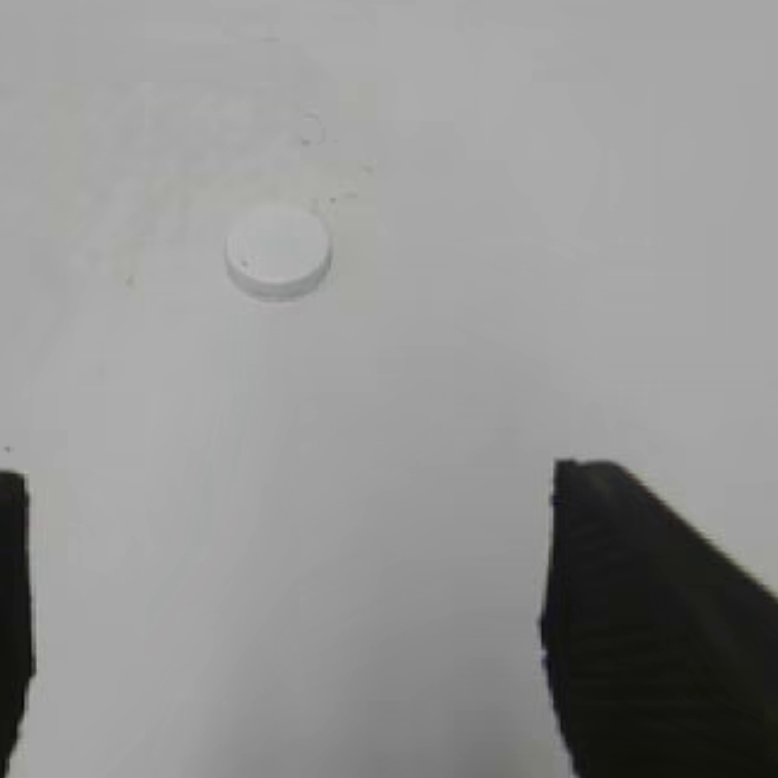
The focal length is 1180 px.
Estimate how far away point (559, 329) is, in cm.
42.4
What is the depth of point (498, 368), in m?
0.414
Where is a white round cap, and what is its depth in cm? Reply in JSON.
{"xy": [281, 245], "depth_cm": 44.4}
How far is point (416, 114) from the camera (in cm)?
48.8
